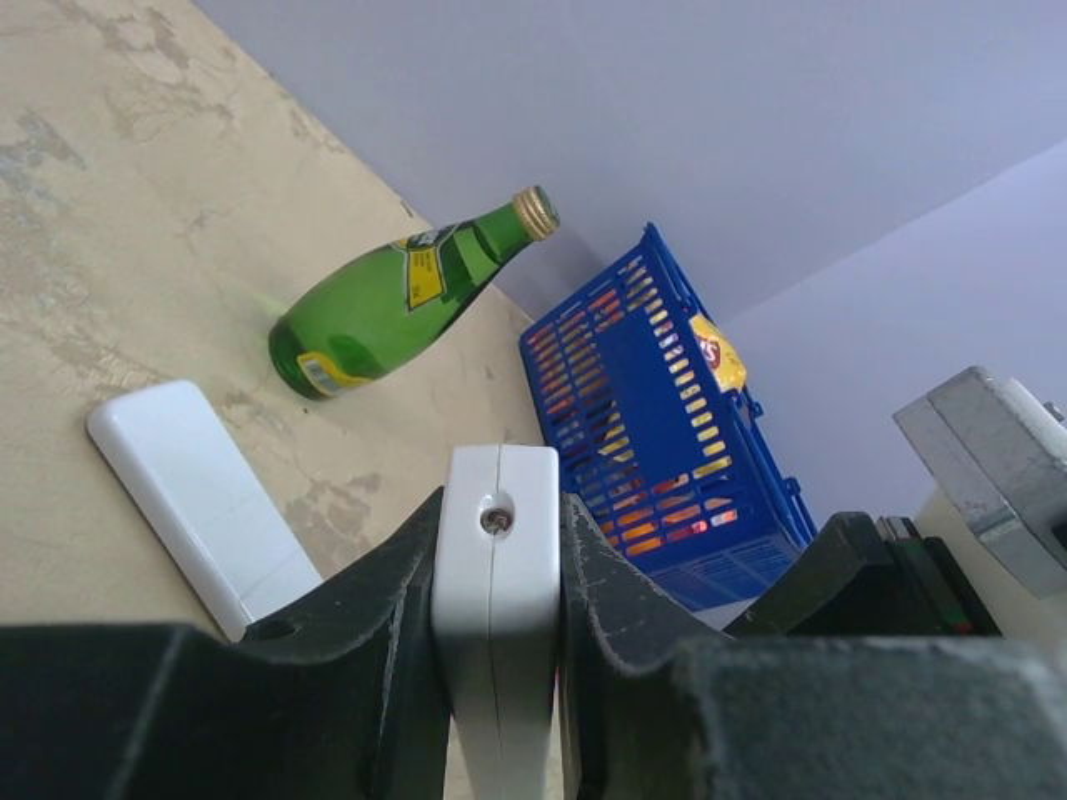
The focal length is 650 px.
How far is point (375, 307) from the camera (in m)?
0.361
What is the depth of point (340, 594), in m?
0.089
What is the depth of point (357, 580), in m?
0.094
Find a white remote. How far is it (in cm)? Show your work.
Location: (160, 434)
Opposite edges: (155, 532), (251, 468)
Apparent span = √((251 - 155)² + (532 - 468)²) = 115 px
Physical span ≈ 5.2 cm
Distance from the camera = focal length · physical span / apparent span = 650 · 5.2 / 115 = 29.4 cm
